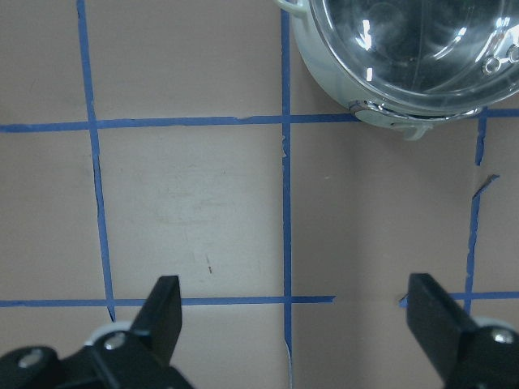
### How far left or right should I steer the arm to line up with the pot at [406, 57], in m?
Right 0.13 m

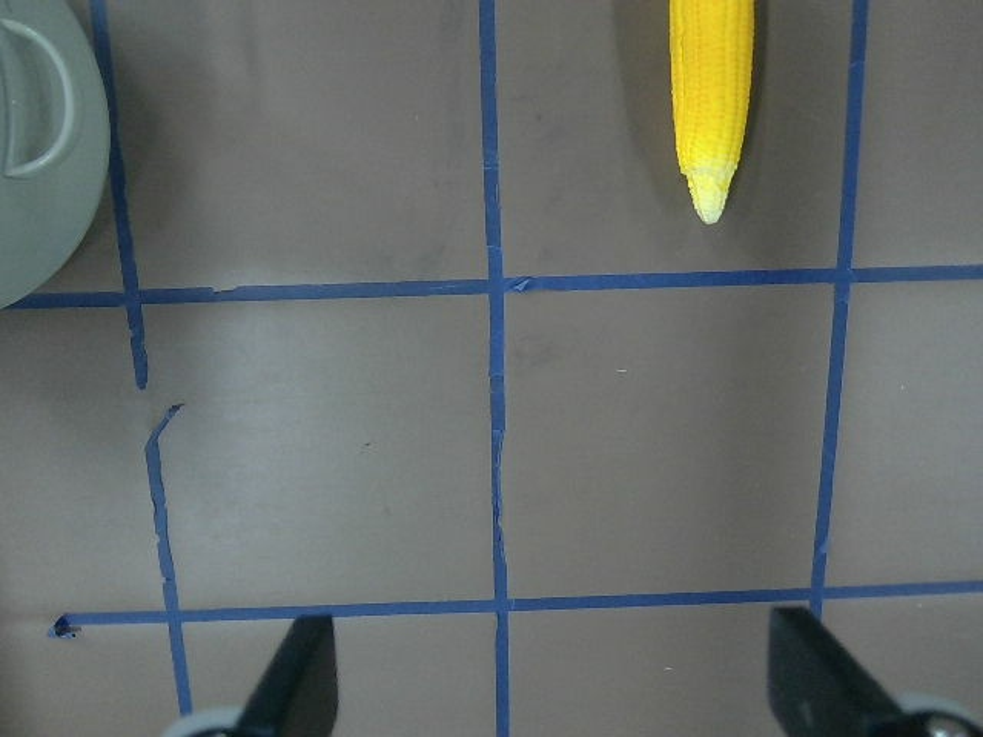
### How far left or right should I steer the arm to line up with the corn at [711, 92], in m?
Right 0.11 m

